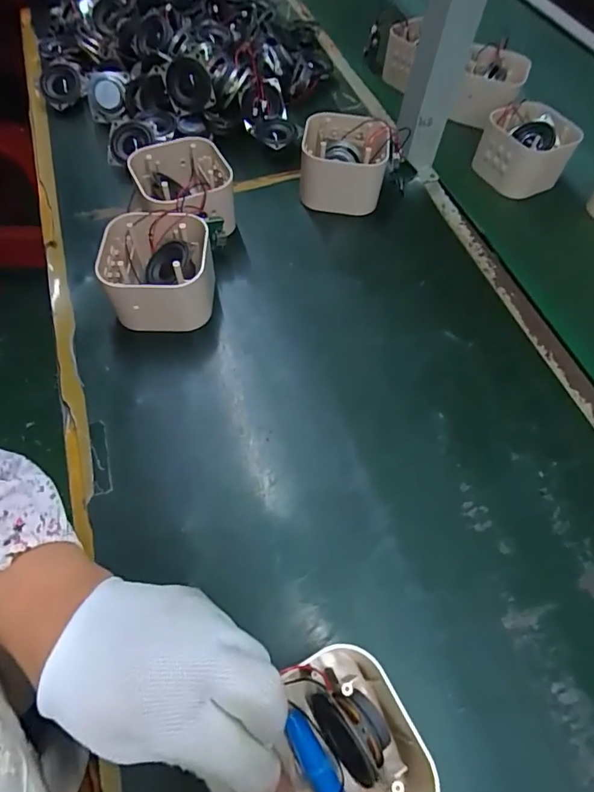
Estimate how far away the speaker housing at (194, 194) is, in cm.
46.8
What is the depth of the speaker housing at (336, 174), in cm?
49.7
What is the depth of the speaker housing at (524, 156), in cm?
53.6
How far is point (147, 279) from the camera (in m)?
0.387
